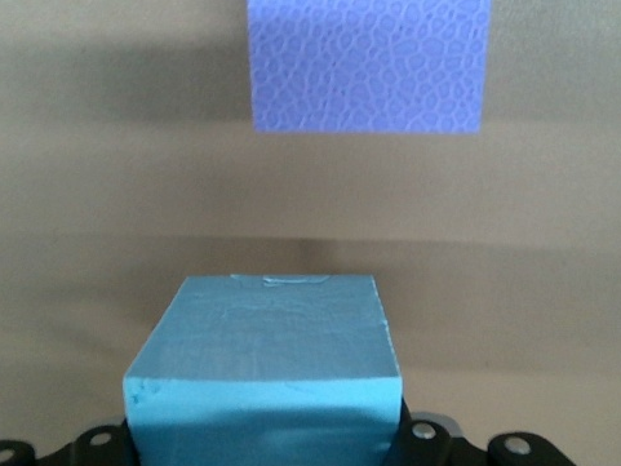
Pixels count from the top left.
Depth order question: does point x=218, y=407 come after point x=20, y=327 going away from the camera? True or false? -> false
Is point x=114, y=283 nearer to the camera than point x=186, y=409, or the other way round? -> point x=186, y=409
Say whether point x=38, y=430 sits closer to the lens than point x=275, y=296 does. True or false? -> false
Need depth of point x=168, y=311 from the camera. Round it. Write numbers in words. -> six inches
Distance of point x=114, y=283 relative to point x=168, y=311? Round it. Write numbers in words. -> three inches
